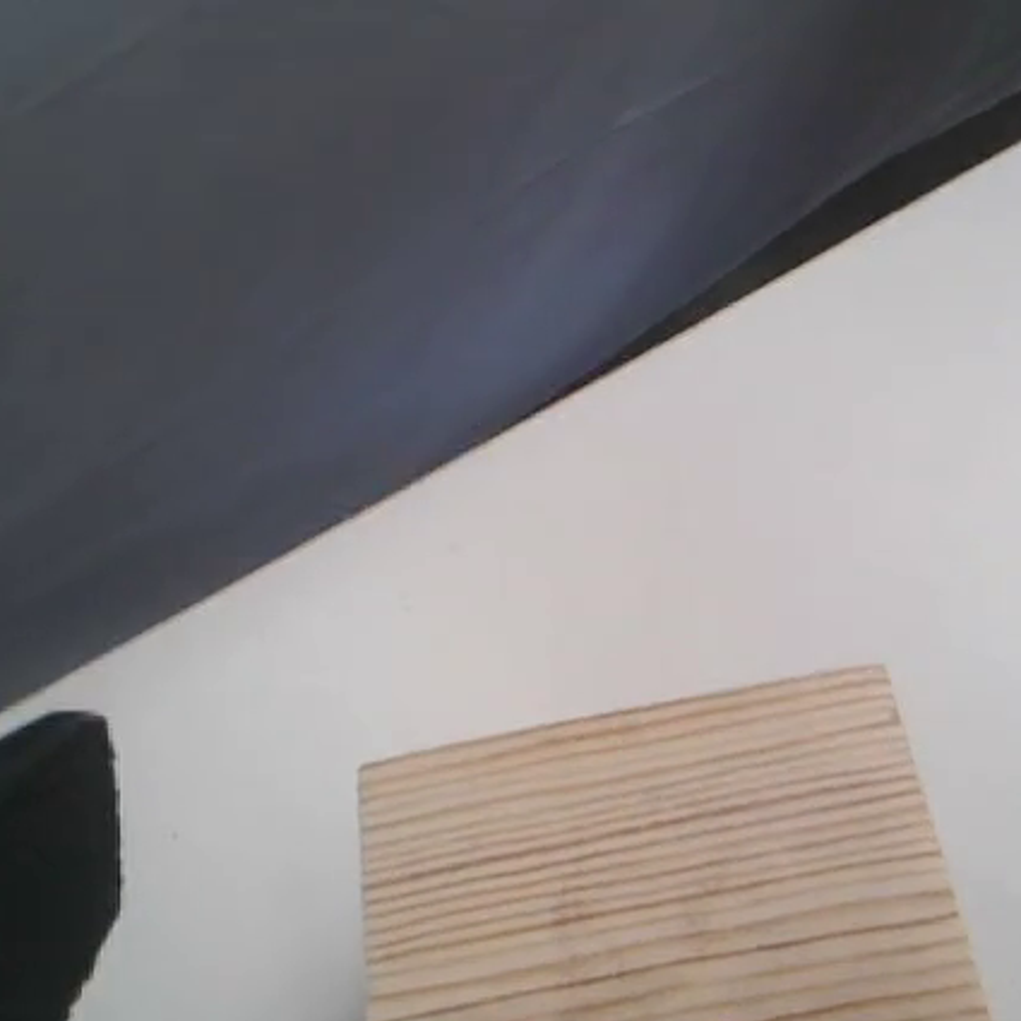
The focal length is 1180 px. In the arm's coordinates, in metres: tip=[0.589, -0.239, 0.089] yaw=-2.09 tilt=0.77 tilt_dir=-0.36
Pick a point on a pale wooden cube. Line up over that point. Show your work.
Pale wooden cube: pixel (666, 926)
Going straight down, the gripper lands at: (642, 888)
Offset right in the picture ≈ 0.003 m
Offset up in the picture ≈ -0.004 m
Picture right, in the arm's axes = (cos(yaw), sin(yaw)) = (cos(-2.09), sin(-2.09)) = (-0.496, -0.868)
Picture up, in the arm's axes = (-sin(yaw), cos(yaw)) = (0.868, -0.496)
Move = offset right × picture right + offset up × picture up = 0.003 × (-0.496, -0.868) + (-0.004) × (0.868, -0.496) = (-0.005, -0.001) m
Goal = tip + move = (0.589, -0.239) + (-0.005, -0.001) = (0.584, -0.240) m
Distance to move = √((-0.005)² + (-0.001)²) = 0.005 m
Lined up to begin with (within 0.02 m)? 0.005 < 0.02, so yes
